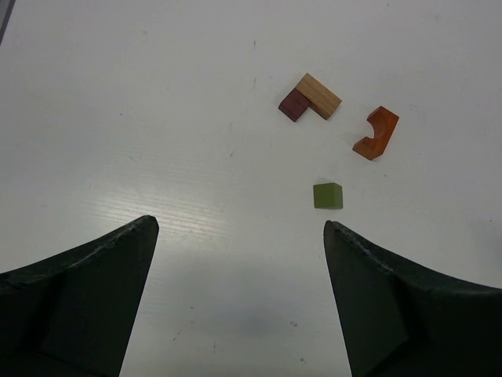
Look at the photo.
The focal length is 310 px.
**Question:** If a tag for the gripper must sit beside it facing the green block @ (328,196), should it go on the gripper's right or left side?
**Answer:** Right

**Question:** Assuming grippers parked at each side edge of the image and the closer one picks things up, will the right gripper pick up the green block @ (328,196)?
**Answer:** Yes

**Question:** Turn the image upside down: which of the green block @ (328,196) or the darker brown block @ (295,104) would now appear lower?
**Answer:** The darker brown block

